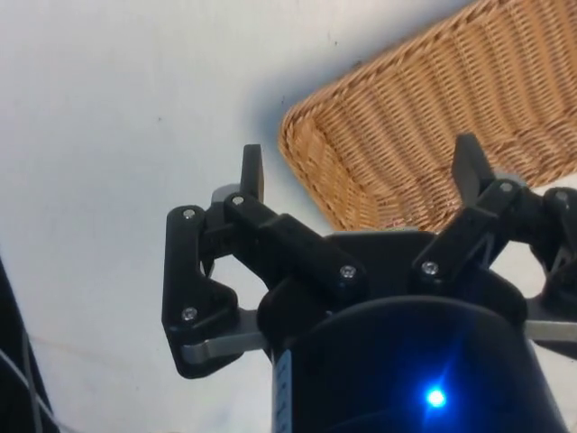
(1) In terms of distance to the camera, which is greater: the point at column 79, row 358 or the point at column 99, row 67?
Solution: The point at column 79, row 358
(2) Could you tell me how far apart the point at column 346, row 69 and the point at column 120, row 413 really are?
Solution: 0.584 m
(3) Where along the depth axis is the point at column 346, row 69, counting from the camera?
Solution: 0.488 m
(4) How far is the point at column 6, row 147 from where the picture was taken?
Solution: 0.518 m
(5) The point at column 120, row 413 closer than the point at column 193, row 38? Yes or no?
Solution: No
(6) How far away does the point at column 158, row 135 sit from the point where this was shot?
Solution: 0.518 m
